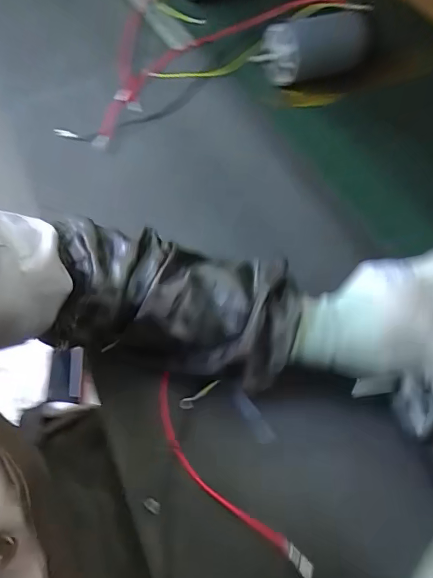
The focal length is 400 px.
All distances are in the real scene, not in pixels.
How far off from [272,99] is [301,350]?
461 mm

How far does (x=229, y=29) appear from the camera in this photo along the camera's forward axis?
0.716 meters

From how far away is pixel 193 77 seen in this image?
0.630 meters

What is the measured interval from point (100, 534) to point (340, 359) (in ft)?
0.761

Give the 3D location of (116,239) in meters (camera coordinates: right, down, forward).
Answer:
(-0.080, -0.039, 0.315)

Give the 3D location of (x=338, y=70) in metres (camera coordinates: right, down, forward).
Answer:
(0.187, -0.334, 0.605)

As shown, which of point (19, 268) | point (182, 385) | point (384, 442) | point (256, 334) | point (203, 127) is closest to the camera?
point (19, 268)

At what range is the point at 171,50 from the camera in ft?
2.486

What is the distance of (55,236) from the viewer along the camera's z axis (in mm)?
296

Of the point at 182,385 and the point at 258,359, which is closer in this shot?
the point at 258,359

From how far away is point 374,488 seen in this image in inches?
12.60

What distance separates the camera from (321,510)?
327 millimetres

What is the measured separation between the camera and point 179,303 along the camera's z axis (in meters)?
0.305

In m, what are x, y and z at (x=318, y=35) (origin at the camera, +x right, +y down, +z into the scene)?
(0.141, -0.351, 0.547)

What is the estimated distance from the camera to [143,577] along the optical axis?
300 millimetres

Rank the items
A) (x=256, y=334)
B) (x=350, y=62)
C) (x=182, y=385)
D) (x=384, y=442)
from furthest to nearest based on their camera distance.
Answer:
(x=350, y=62)
(x=182, y=385)
(x=384, y=442)
(x=256, y=334)

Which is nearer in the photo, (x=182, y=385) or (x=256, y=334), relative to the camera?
(x=256, y=334)

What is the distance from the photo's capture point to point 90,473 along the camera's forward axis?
0.339 m

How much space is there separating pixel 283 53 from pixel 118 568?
0.651m

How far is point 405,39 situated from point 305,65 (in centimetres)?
19.2

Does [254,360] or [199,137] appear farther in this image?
[199,137]

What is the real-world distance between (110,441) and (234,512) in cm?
11.5

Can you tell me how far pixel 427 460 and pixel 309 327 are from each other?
139mm
